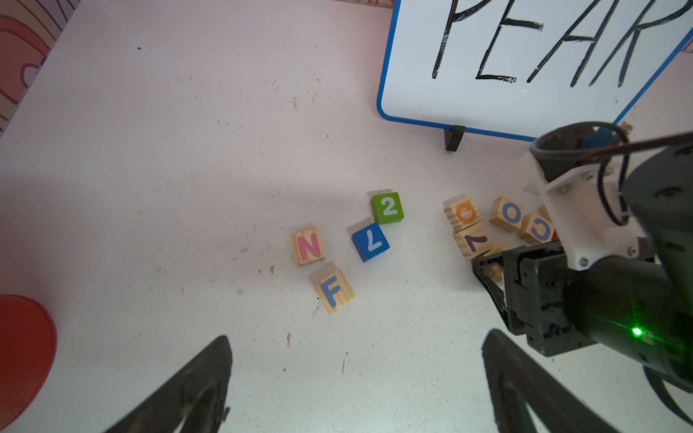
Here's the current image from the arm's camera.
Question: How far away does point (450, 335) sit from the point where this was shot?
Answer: 24.3 cm.

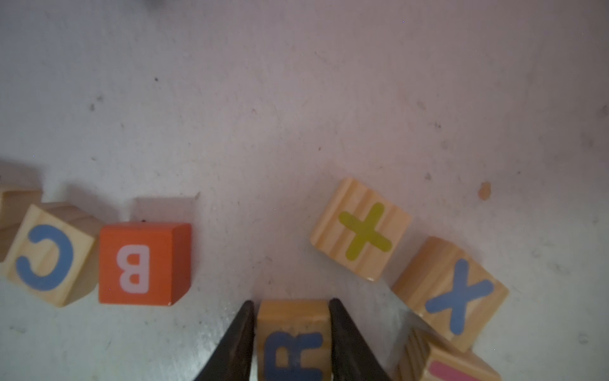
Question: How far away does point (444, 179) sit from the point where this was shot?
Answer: 10.1 cm.

